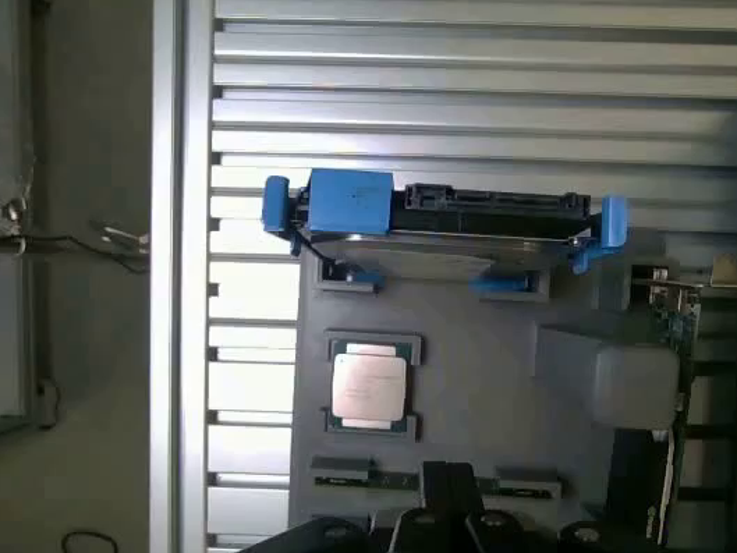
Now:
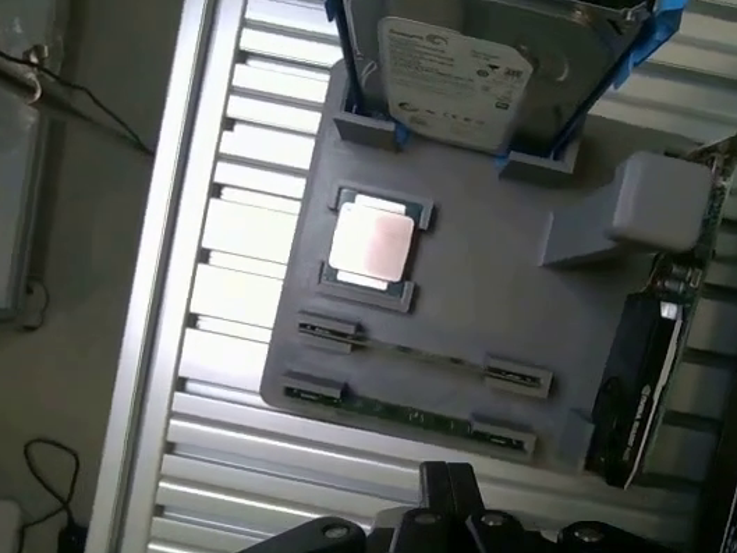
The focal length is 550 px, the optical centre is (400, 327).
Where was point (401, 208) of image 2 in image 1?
[392, 350]
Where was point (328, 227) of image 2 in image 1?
[325, 378]
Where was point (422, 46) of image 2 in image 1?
[387, 256]
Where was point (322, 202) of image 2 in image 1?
[315, 355]
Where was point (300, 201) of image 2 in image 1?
[293, 350]
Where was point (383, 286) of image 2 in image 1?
[387, 425]
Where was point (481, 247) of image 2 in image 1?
[473, 368]
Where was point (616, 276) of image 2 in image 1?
hidden
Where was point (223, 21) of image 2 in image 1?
[190, 192]
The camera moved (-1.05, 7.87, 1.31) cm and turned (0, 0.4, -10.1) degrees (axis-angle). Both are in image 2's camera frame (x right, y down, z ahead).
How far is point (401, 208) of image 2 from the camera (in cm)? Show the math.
Same point in image 1: (392, 350)
Lens distortion: small
With the camera's turn undone = (392, 350) rotated by (0, -0.4, 10.1) degrees = (384, 348)
Disparity in y = 348 − 208 = 140 px
Pixels from centre = 348 − 327 = 21 px
Depth = (focal length × move down − pixels from centre × move ahead) ÷ disparity = (550 × 7.87 − 21 × 1.31) ÷ 140 = (4328.5 − 27.51) ÷ 140 = 4300.99 ÷ 140 = 30.7 cm
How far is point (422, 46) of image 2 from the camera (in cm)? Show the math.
Same point in image 1: (387, 256)
Lens distortion: small
With the camera's turn undone = (387, 256) rotated by (0, -0.4, 10.1) degrees = (396, 254)
Disparity in y = 254 − 46 = 208 px
Pixels from centre = 254 − 327 = -73 px
Depth = (focal length × move down − pixels from centre × move ahead) ÷ disparity = (550 × 7.87 − (-73) × 1.31) ÷ 208 = (4328.5 − (-95.63)) ÷ 208 = 4424.13 ÷ 208 = 21.3 cm
